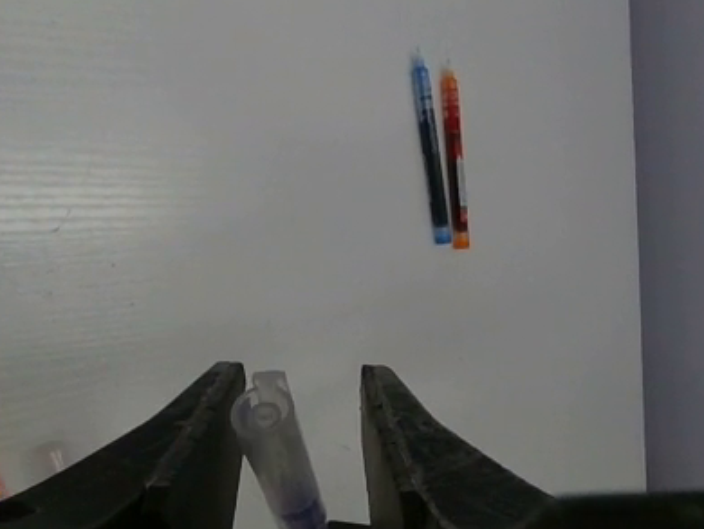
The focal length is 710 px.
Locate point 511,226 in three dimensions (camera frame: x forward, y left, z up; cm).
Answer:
(51.7, -11.5, 2.7)

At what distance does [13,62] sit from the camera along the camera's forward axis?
0.271 meters

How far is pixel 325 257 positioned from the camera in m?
0.385

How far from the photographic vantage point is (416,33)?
0.443 meters

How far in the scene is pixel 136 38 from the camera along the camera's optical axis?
0.309 meters

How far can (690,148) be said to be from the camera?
676 mm

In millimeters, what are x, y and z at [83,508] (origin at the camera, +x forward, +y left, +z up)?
(73, 29, -26)

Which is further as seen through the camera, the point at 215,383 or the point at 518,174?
the point at 518,174

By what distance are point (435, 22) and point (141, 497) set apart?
1.398 ft

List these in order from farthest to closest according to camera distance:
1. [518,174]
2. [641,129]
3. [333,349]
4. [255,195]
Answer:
[641,129] → [518,174] → [333,349] → [255,195]

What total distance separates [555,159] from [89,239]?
1.275ft

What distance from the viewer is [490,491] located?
8.0 centimetres

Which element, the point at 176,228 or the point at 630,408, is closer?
the point at 176,228

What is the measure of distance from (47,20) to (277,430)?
0.230 metres

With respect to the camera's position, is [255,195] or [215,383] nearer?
[215,383]

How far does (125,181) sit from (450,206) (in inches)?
8.93

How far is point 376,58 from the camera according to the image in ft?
1.368

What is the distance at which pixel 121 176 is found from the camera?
302 mm

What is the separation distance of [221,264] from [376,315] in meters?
0.112

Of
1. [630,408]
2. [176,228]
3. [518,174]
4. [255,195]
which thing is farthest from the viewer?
[630,408]

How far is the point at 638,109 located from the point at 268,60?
475mm

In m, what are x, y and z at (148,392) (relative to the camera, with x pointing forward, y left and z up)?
(0.308, 0.090, -0.057)

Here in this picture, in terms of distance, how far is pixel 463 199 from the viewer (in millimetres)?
468
